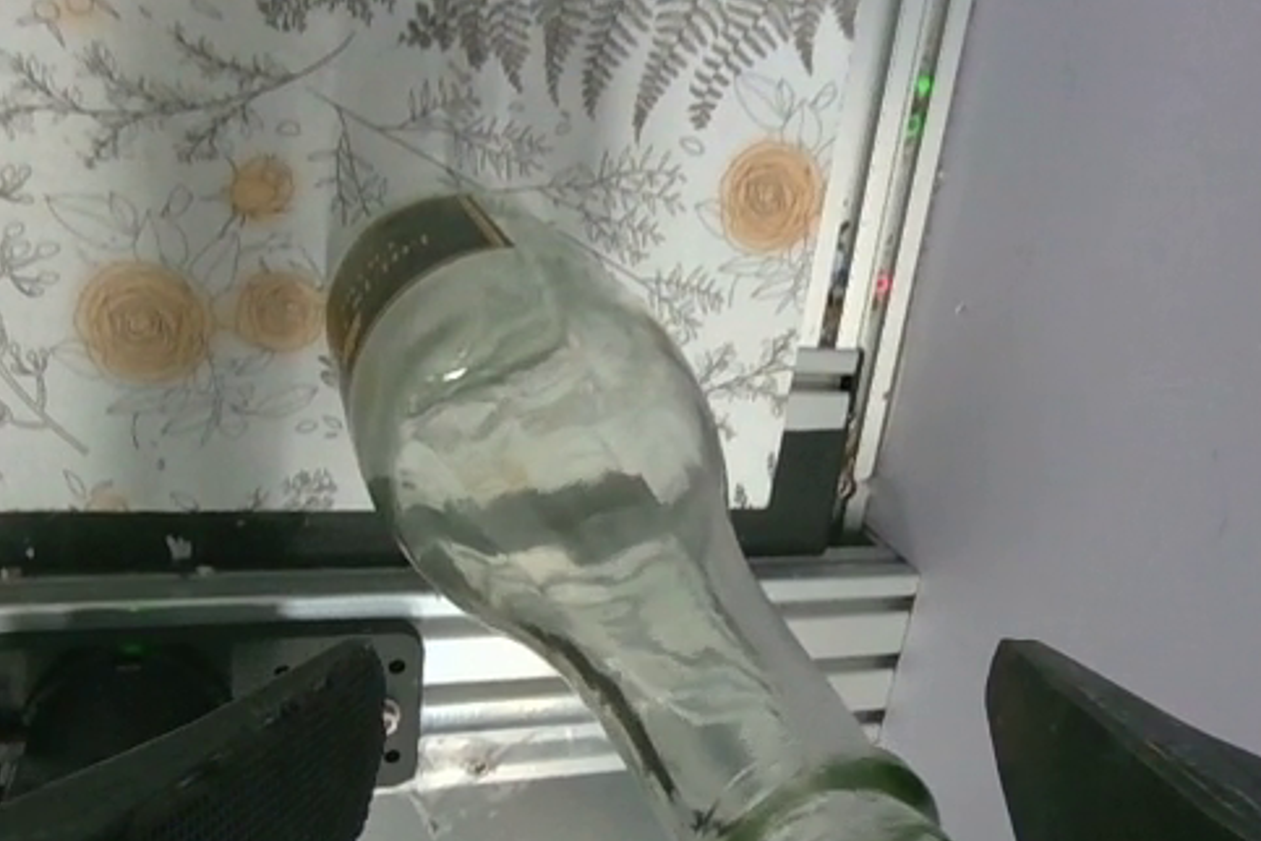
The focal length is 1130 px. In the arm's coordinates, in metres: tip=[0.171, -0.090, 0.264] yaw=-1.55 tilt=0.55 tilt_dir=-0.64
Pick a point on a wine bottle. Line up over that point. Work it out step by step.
Wine bottle: at (526, 403)
Going straight down, the gripper lands at: (568, 461)
Gap right in the image ≈ -0.003 m
Gap up in the image ≈ 0.004 m
Image right, in the arm's axes = (cos(yaw), sin(yaw)) = (cos(-1.55), sin(-1.55)) = (0.021, -1.000)
Image up, in the arm's axes = (-sin(yaw), cos(yaw)) = (1.000, 0.021)
Move = gap right × image right + gap up × image up = -0.003 × (0.021, -1.000) + 0.004 × (1.000, 0.021) = (0.004, 0.003) m
New position = tip + move = (0.171, -0.090) + (0.004, 0.003) = (0.175, -0.087) m
Distance to move = √(0.004² + 0.003²) = 0.005 m
Already lined up (within 0.02 m)? 0.005 < 0.02, so yes
